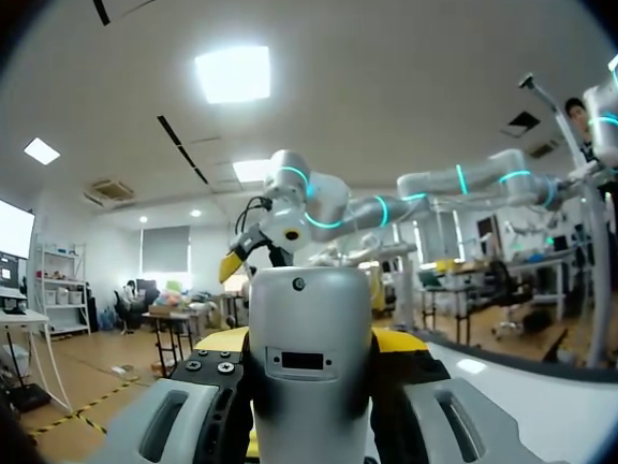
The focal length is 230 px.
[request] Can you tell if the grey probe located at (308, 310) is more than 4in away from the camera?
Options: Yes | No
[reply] No
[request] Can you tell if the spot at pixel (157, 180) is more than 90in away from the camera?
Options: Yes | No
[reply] Yes
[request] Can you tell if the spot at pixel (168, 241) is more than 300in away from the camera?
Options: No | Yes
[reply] No
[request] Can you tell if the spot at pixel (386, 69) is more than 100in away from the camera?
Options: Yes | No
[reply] No
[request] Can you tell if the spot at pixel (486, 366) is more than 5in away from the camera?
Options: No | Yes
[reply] Yes
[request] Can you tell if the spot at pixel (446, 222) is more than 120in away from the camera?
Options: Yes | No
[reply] Yes
